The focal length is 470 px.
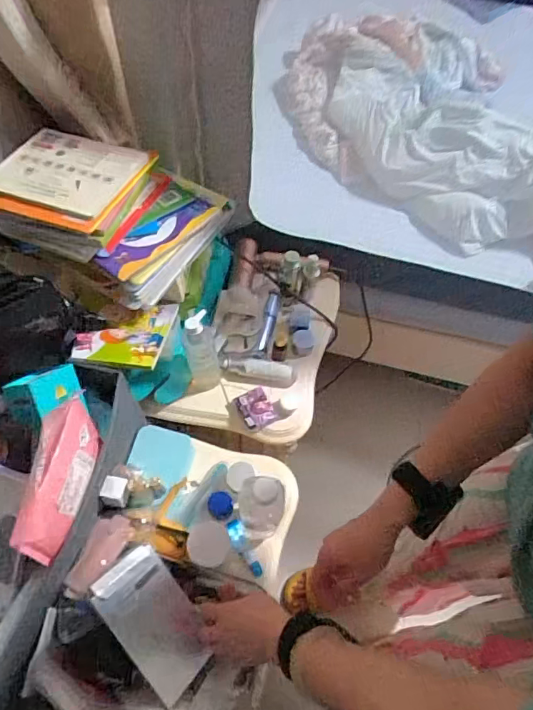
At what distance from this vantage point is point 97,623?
0.562 meters

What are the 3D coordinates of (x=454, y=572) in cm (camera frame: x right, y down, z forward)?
(27.7, 32.1, 69.1)

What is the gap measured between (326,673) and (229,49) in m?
0.862

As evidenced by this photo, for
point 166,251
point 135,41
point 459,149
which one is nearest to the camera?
point 166,251

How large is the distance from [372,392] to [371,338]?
0.582ft

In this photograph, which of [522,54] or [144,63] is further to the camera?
[522,54]

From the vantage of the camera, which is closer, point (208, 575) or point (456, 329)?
point (208, 575)

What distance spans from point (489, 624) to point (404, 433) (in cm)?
74.8

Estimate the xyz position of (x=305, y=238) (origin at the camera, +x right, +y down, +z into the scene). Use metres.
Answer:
(0.083, -0.247, 1.012)

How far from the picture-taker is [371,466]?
1336 millimetres

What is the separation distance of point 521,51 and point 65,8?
122.3cm

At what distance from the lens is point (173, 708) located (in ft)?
1.827

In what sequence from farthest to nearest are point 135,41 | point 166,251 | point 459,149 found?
point 459,149 → point 135,41 → point 166,251

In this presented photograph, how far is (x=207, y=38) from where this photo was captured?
74.5 centimetres

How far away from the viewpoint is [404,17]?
1.321 meters

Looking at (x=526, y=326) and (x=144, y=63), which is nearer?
(x=144, y=63)

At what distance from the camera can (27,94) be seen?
2.371 feet

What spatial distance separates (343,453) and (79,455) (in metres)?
0.900

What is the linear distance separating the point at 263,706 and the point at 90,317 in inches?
22.72

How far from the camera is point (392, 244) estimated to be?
3.403 feet

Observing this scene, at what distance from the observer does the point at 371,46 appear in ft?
4.089

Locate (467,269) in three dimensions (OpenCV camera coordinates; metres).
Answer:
(0.432, -0.183, 1.027)

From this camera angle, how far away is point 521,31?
4.351 ft
